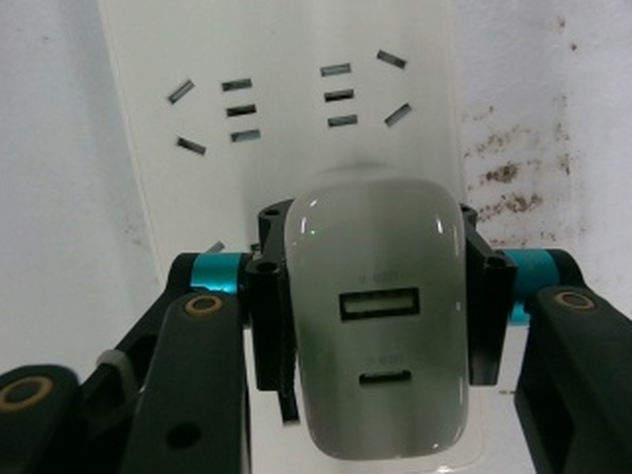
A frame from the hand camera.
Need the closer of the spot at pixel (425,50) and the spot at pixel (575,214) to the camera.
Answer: the spot at pixel (425,50)
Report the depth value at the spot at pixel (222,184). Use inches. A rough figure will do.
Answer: 4 inches
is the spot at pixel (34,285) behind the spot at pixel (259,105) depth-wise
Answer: yes
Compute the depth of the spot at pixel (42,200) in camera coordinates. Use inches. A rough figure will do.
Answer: 6 inches
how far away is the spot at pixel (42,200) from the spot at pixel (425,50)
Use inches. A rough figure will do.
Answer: 5 inches
